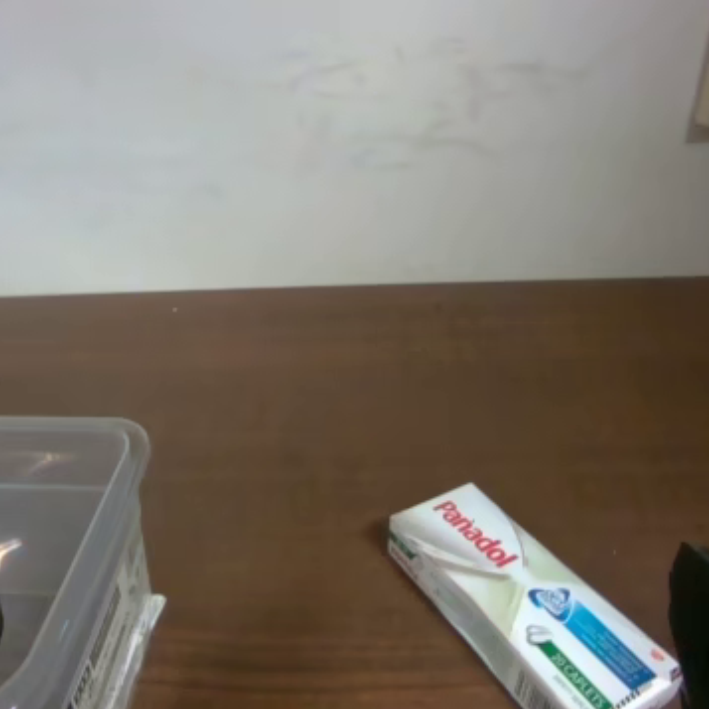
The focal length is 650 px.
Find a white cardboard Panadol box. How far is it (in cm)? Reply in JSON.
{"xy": [533, 608], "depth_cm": 25.6}
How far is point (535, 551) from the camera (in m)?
0.28
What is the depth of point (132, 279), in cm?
63.0
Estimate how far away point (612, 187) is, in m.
0.58
